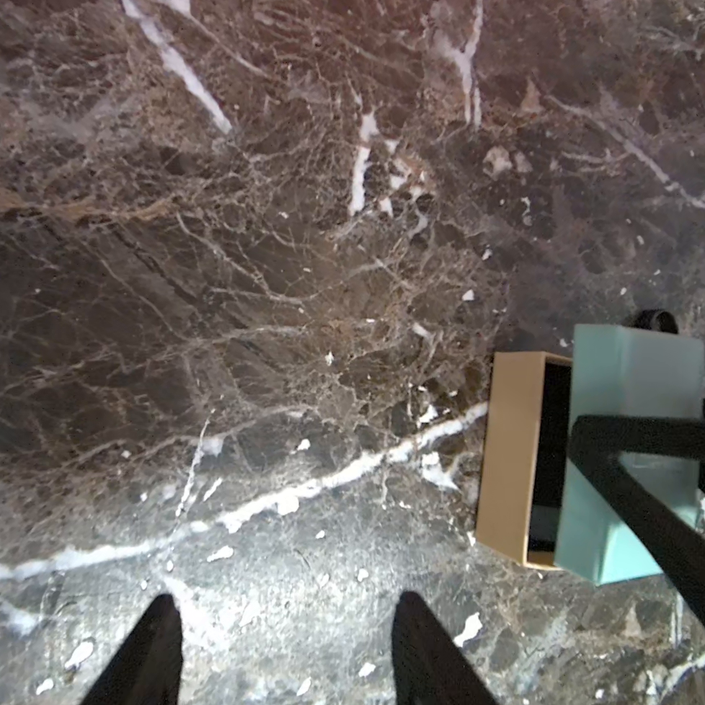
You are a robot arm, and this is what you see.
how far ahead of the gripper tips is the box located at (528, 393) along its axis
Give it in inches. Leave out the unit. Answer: 4.0
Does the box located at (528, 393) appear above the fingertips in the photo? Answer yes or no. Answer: yes
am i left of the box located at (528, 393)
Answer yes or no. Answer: yes
